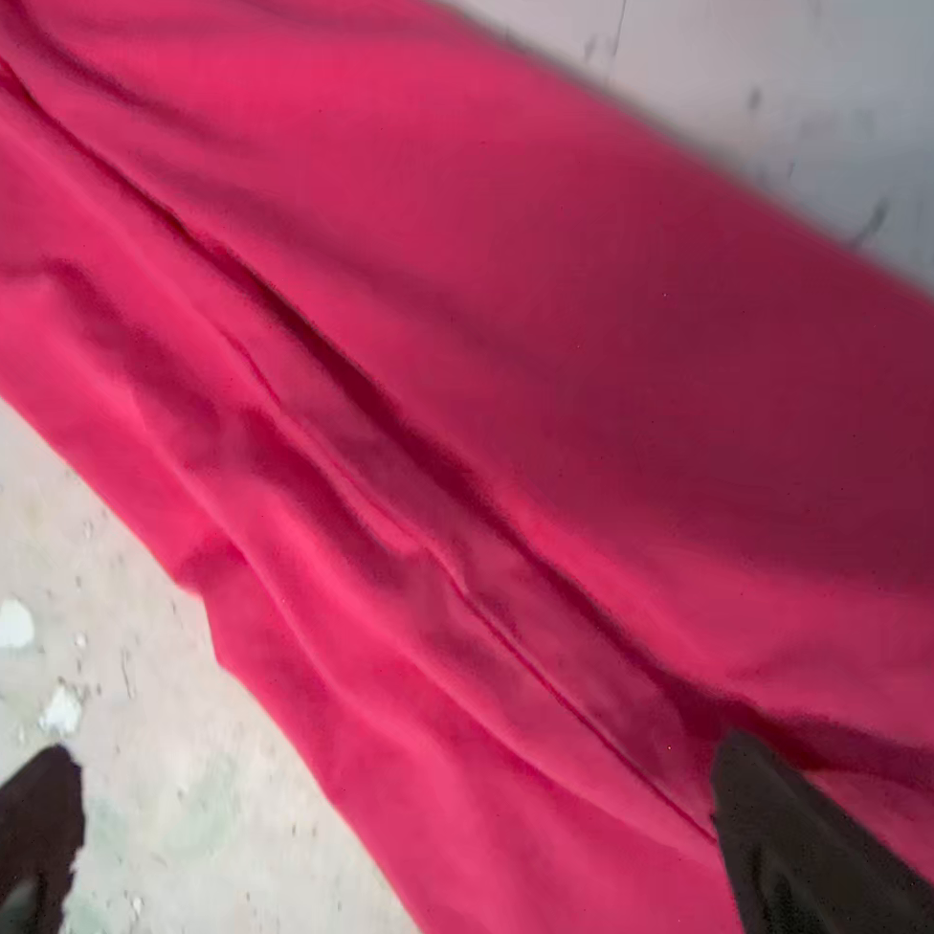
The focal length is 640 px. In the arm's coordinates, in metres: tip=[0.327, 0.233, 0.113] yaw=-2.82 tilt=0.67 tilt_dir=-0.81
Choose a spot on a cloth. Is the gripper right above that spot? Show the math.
Cloth: at (449, 301)
Where the gripper would land: (482, 639)
Offset right in the image ≈ -0.007 m
Offset up in the image ≈ 0.089 m
Image right, in the arm's axes = (cos(yaw), sin(yaw)) = (cos(-2.82), sin(-2.82)) = (-0.949, -0.316)
Image up, in the arm's axes = (-sin(yaw), cos(yaw)) = (0.316, -0.949)
Move = offset right × image right + offset up × image up = -0.007 × (-0.949, -0.316) + 0.089 × (0.316, -0.949) = (0.035, -0.082) m
Target = tip + move = (0.327, 0.233) + (0.035, -0.082) = (0.362, 0.151) m
Distance to move = √(0.035² + (-0.082)²) = 0.089 m
Lined up (within 0.02 m)? 0.089 ≥ 0.02, so no
